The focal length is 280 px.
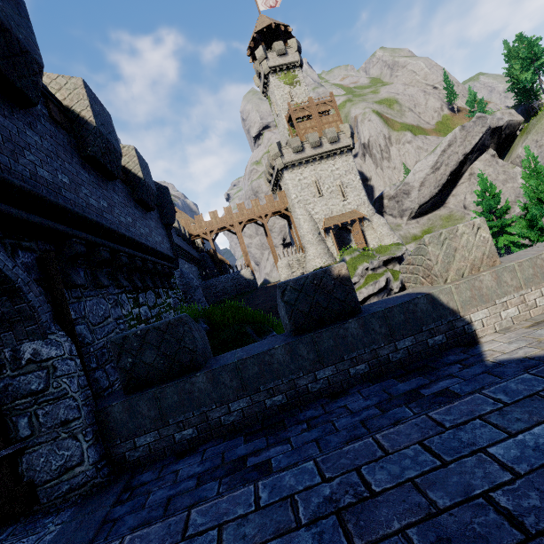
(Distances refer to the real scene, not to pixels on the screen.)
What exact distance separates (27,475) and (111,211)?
17.2 ft

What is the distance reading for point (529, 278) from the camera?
529cm

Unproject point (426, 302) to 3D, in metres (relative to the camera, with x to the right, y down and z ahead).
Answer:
(2.75, 0.53, 5.06)

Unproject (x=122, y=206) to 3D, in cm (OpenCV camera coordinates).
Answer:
(-416, -184, 789)

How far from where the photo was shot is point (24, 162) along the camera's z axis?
415 centimetres

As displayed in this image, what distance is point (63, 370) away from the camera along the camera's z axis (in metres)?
4.15

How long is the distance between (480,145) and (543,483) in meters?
49.6

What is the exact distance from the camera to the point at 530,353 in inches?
161

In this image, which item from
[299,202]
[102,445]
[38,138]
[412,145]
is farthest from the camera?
[412,145]

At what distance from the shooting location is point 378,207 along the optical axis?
1870 inches

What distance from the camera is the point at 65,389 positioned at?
162 inches

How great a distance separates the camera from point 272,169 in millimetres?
40344

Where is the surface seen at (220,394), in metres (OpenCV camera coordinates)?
(-0.83, 1.97, 4.62)

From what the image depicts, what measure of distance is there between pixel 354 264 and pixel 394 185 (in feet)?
91.6

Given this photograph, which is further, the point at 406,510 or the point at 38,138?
the point at 38,138

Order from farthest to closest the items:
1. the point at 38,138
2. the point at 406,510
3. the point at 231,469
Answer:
1. the point at 38,138
2. the point at 231,469
3. the point at 406,510

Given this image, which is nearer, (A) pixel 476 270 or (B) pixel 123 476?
(B) pixel 123 476

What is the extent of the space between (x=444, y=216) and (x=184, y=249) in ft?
121

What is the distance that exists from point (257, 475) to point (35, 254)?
15.2 feet

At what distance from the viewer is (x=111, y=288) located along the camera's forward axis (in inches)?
266

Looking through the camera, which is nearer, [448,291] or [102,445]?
[102,445]

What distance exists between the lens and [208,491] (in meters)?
3.34

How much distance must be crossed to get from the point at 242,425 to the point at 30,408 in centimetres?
305
